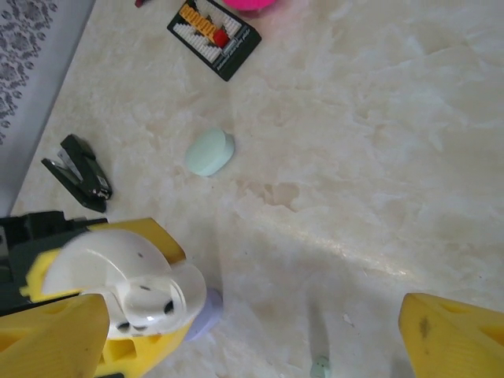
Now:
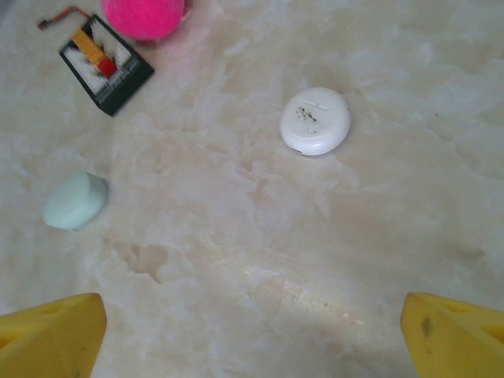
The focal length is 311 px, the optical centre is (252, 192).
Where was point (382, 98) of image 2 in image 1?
[489, 47]
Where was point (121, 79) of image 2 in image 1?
[235, 47]
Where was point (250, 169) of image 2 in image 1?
[366, 117]
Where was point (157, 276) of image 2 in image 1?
[292, 206]
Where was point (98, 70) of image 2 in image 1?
[210, 41]
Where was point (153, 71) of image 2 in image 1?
[260, 38]
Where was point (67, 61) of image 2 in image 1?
[176, 34]
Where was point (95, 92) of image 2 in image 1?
[211, 60]
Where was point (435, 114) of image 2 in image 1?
out of view
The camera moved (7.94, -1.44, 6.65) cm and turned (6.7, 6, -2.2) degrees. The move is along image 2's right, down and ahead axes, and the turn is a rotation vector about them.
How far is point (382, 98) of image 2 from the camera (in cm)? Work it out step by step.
Match in image 1: (489, 47)
Lens distortion: small
Corrected for the turn = (489, 47) rotated by (-6.7, -6, 2.2) degrees = (437, 105)
Shift in x = 437 − 382 = 55 px
Pixels from centre = 437 − 252 = 185 px
Depth = (focal length × move right − pixels from centre × move ahead) / shift = (311 × 7.94 − 185 × 6.65) / 55 = (2469.34 − 1230.25) / 55 = 1239.09 / 55 = 22.5 cm
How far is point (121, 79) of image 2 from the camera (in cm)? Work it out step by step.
Match in image 1: (235, 47)
Lens distortion: small
Corrected for the turn = (235, 47) rotated by (-6.7, -6, 2.2) degrees = (208, 87)
Shift in x = 208 − 121 = 87 px
Pixels from centre = 208 − 252 = -44 px
Depth = (focal length × move right − pixels from centre × move ahead) / shift = (311 × 7.94 − (-44) × 6.65) / 87 = (2469.34 − (-292.6)) / 87 = 2761.94 / 87 = 31.7 cm
